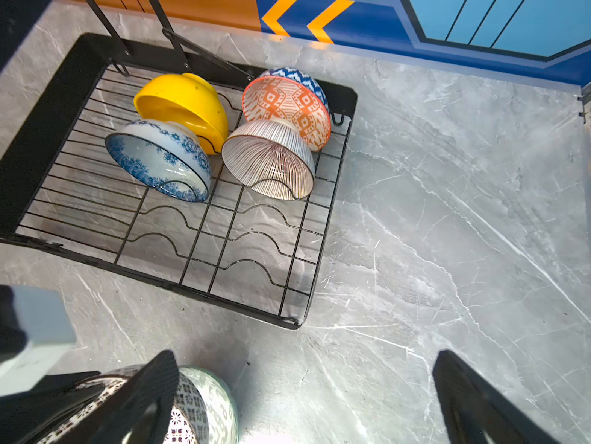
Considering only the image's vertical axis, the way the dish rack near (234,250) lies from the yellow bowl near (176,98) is down.
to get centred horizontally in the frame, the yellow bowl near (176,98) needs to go right.
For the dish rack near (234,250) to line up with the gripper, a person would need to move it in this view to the right.
